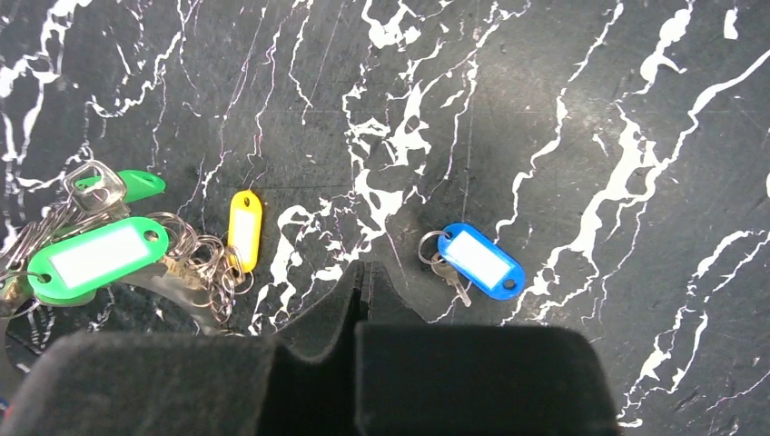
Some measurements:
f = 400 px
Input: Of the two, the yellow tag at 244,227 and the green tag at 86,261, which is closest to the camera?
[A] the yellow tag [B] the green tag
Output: [B] the green tag
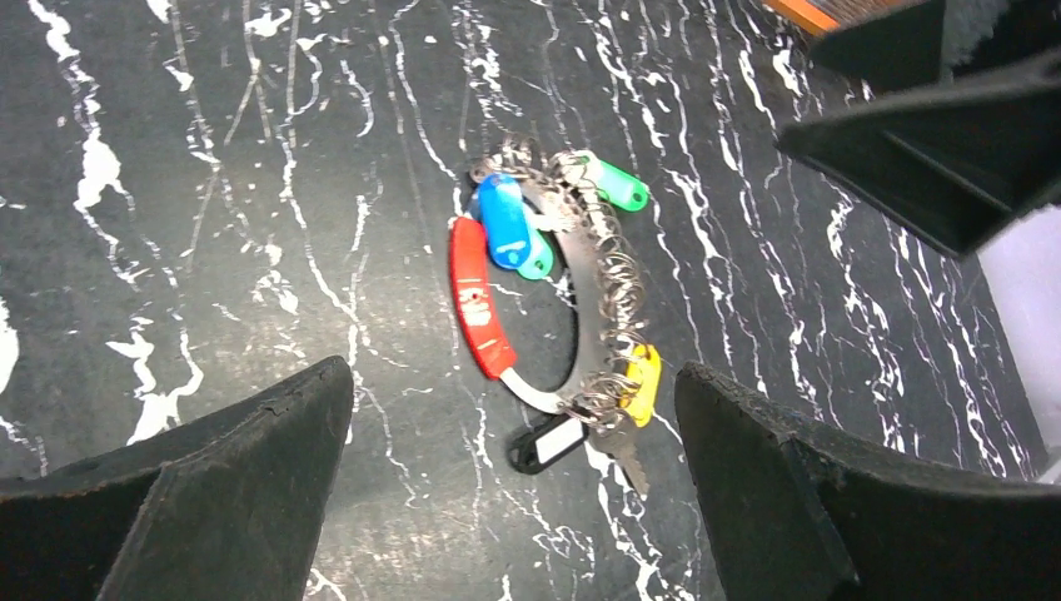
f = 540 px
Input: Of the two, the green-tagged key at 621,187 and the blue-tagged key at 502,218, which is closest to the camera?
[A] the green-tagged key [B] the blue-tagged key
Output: [B] the blue-tagged key
